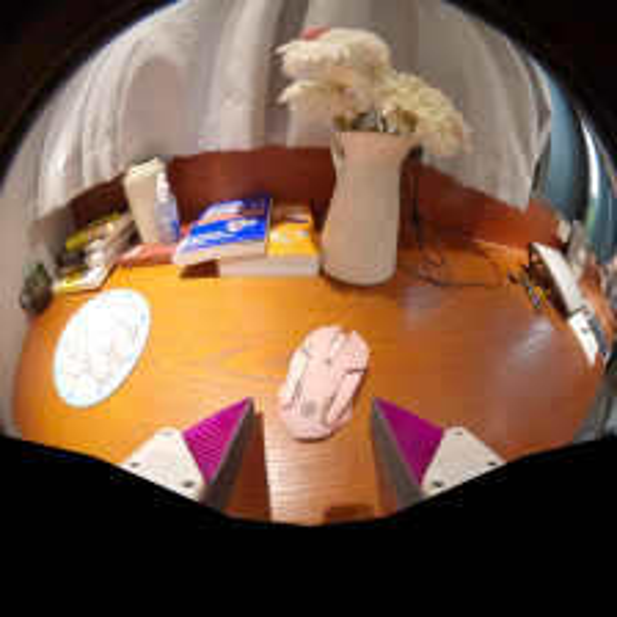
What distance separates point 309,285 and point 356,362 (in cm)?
16.3

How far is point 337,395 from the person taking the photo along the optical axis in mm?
189

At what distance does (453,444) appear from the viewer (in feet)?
0.267

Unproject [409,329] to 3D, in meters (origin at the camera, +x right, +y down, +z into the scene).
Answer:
(0.129, 0.028, 0.293)

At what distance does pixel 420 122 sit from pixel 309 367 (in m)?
0.247

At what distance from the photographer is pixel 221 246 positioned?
0.312 metres

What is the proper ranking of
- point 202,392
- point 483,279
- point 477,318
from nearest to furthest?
point 202,392, point 477,318, point 483,279

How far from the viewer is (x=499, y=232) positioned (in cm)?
54.0

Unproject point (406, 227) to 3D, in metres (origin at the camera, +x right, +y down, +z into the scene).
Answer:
(0.235, -0.195, 0.528)

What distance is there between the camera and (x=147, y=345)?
24.7 cm

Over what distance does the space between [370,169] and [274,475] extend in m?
0.338

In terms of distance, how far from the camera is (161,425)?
18.0cm

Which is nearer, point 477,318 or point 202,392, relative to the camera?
point 202,392

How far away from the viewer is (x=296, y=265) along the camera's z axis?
0.343 metres

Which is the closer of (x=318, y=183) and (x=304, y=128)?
(x=304, y=128)

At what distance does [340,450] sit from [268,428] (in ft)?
0.219

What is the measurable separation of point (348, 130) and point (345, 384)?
10.83 inches

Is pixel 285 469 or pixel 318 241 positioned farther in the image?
pixel 318 241

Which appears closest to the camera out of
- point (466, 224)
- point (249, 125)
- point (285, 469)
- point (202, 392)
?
point (285, 469)

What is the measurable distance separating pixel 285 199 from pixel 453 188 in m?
0.411

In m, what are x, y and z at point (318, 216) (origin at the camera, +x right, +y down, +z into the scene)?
(0.020, -0.201, 0.504)

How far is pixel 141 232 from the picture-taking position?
1.189ft

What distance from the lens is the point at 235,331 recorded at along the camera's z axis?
275 millimetres
